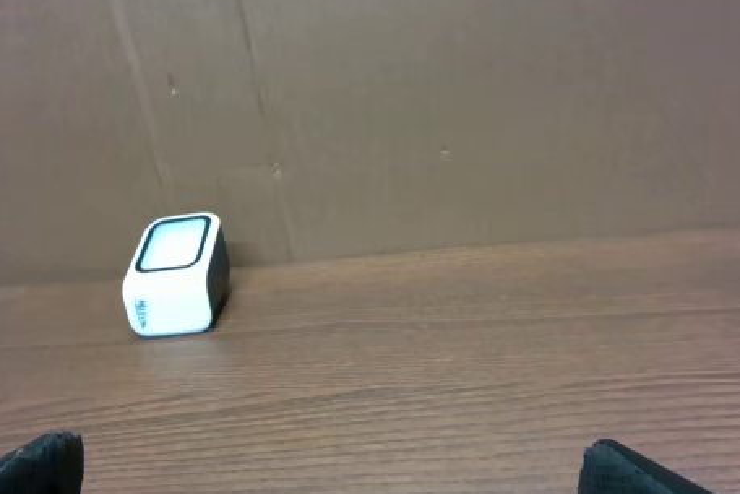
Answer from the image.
What's the range from the camera to the white barcode scanner seen at (179, 273) (inches)? -> About 20.6 in
Does the white barcode scanner seen at (179, 273) measure less than 2 in from side to side? -> Nope
